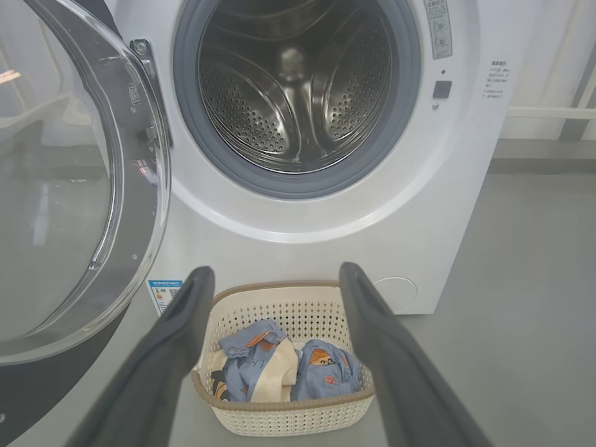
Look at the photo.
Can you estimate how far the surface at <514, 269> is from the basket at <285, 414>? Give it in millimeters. approx. 715 millimeters
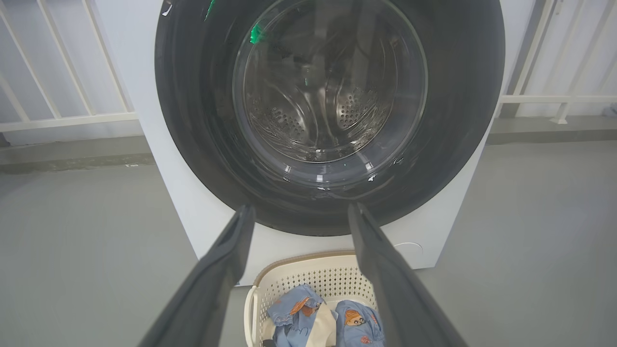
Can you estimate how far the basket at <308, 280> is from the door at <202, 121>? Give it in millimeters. approx. 421 millimeters
